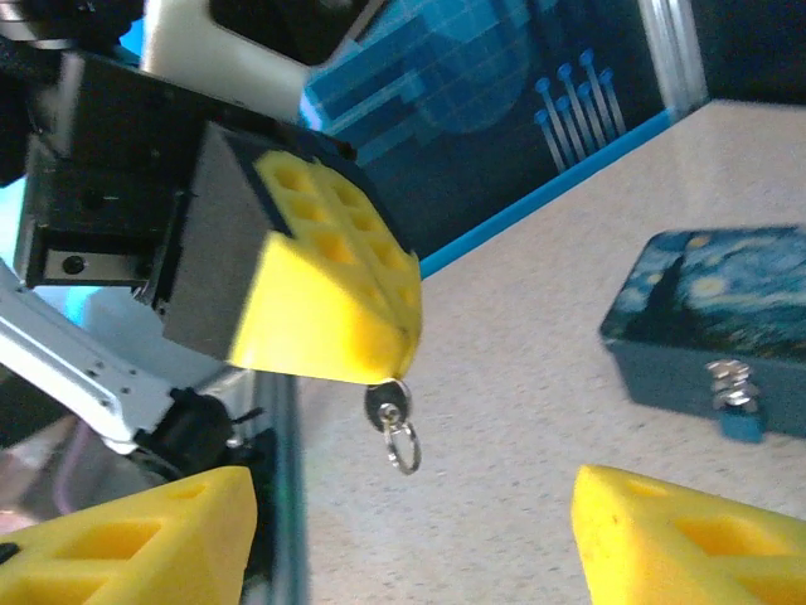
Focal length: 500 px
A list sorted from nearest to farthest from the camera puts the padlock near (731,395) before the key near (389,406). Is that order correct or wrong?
wrong
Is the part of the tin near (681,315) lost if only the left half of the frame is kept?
yes
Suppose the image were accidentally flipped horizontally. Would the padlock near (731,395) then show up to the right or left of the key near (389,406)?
left
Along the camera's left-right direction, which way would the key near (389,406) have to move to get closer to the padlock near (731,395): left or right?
right
